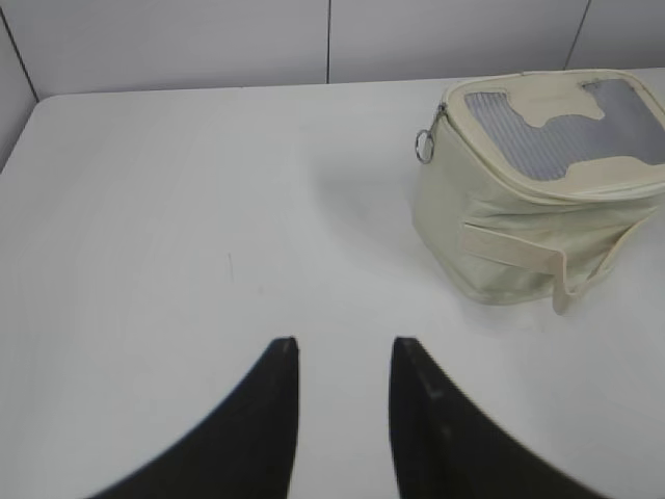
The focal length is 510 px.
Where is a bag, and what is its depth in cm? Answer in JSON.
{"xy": [520, 222], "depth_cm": 37.2}
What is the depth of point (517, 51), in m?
0.73
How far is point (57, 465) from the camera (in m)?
0.34
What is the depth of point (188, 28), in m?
0.64
